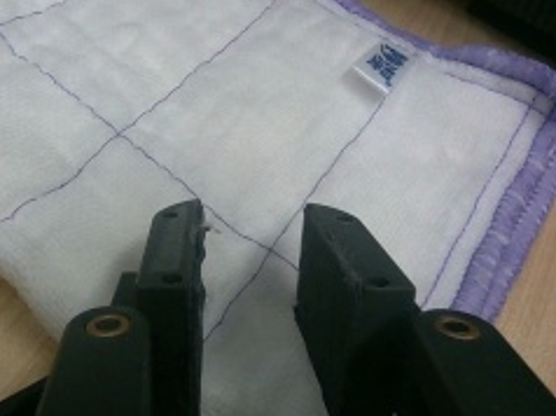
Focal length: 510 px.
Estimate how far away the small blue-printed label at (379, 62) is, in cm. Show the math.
Physical size: about 1.1 cm
Edges: (368, 54), (398, 76)
Size in pixels = sqrt((398 - 368)^2 + (76 - 54)^2) = 37 px
Distance = focal length * physical size / size in pixels = 510 * 1.1 / 37 = 15.2 cm
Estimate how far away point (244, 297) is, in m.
0.098
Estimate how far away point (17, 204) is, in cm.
9.4
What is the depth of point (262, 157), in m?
0.133
